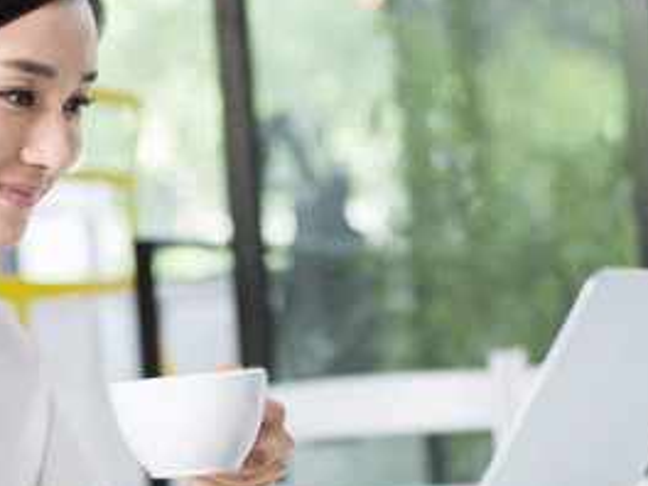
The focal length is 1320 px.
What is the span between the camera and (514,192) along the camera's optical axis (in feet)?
10.4

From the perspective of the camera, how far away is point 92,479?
1.33 metres

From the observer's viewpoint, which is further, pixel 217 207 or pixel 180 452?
pixel 217 207

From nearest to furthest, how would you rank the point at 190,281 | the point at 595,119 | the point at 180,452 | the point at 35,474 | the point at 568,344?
the point at 568,344
the point at 180,452
the point at 35,474
the point at 595,119
the point at 190,281

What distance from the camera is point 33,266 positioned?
4.30m

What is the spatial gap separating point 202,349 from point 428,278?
0.66 metres

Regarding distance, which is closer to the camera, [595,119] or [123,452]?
[595,119]

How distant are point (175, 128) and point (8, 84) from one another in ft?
8.57

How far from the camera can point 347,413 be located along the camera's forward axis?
6.74ft

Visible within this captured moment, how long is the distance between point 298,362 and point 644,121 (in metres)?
1.02

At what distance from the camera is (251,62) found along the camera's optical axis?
3376 millimetres

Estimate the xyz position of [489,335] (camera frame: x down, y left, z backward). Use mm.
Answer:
(223, -399, -3208)

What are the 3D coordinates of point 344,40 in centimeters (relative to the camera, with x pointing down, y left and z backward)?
(-51, -5, -334)

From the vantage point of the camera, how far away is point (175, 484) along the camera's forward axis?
2.95m

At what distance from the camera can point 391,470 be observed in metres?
3.26

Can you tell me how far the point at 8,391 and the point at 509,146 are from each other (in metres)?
2.07

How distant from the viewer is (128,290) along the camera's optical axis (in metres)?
4.26

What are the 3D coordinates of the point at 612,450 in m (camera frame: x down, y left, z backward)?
(0.11, -0.16, -0.72)

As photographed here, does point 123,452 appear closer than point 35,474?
No

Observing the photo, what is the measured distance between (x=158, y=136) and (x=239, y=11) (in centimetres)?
50

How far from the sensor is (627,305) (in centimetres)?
62

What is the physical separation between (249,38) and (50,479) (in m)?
2.21

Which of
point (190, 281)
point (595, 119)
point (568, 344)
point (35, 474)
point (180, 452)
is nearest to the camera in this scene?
point (568, 344)
